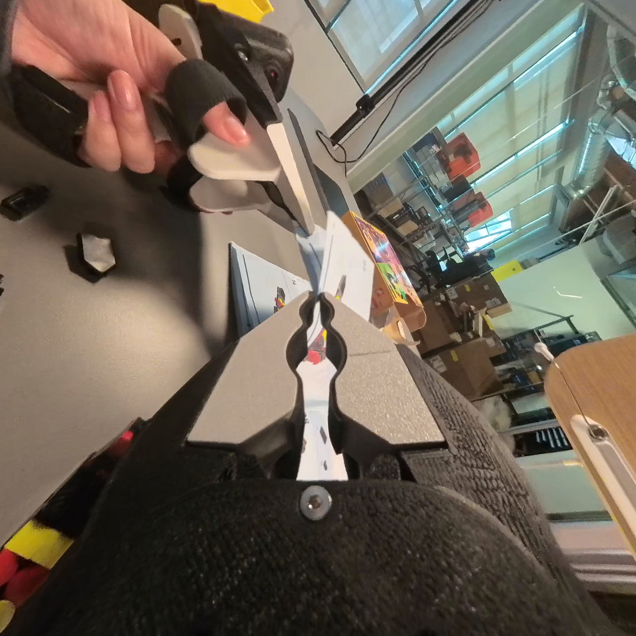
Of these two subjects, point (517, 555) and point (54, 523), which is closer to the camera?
point (517, 555)

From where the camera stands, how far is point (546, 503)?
10.002ft

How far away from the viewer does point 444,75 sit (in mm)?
2569

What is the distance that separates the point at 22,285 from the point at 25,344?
0.028m

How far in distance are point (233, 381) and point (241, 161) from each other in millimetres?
131

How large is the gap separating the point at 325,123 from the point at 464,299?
2.760 metres

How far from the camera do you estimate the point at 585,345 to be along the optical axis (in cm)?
26.7

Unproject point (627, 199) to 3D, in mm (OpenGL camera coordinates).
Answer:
(4653, 1785, -4011)

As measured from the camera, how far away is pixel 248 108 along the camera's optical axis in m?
0.154

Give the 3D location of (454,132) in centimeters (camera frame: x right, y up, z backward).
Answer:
(189.8, 258.3, -370.6)

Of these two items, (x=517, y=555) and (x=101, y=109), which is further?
(x=101, y=109)

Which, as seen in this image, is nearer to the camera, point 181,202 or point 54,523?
point 54,523

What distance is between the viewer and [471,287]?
11.757 ft

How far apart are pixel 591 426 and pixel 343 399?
28.6 centimetres

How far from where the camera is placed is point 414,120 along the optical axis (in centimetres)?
296.8

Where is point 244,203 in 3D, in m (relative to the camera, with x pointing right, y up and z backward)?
(-0.049, 0.076, -0.177)

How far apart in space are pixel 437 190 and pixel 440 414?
4127 mm

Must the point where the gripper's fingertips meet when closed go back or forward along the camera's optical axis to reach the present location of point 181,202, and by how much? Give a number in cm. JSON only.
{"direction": "forward", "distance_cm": 5.9}

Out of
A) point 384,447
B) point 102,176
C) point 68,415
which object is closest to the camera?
point 384,447

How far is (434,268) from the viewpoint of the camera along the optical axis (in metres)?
3.985

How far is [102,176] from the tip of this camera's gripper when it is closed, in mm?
160

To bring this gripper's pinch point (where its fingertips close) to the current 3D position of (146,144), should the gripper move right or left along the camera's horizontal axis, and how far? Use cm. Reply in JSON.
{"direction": "left", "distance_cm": 9.7}

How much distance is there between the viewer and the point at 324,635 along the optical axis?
3.7 centimetres

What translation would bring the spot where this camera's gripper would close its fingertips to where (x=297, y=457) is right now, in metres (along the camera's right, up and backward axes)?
(-0.013, -0.107, -0.026)

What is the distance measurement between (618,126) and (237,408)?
498.8 cm

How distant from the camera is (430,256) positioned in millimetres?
4333

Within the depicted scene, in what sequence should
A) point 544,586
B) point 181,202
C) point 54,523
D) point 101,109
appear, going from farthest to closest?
point 181,202
point 101,109
point 54,523
point 544,586
